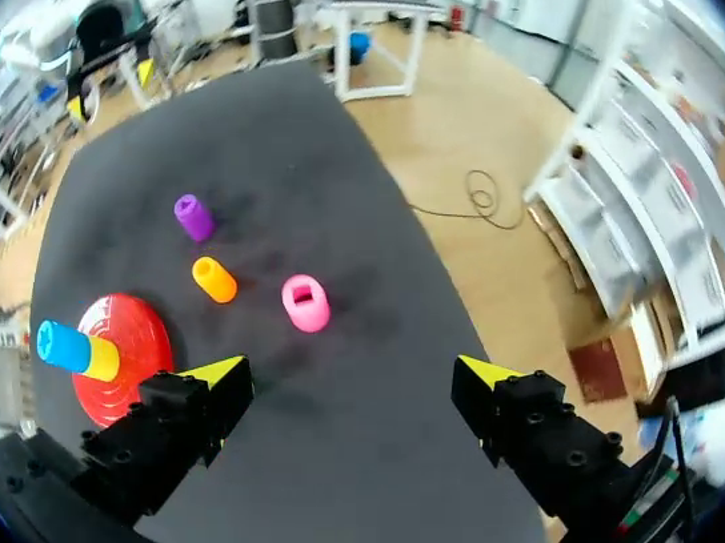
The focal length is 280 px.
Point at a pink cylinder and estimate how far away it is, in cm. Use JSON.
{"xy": [304, 297], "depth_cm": 24.1}
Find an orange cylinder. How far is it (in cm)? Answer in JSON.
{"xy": [215, 281], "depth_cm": 24.2}
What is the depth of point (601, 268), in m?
1.047
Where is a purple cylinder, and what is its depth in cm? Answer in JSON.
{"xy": [197, 221], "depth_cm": 27.7}
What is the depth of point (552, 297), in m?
1.105
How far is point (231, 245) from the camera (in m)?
0.307
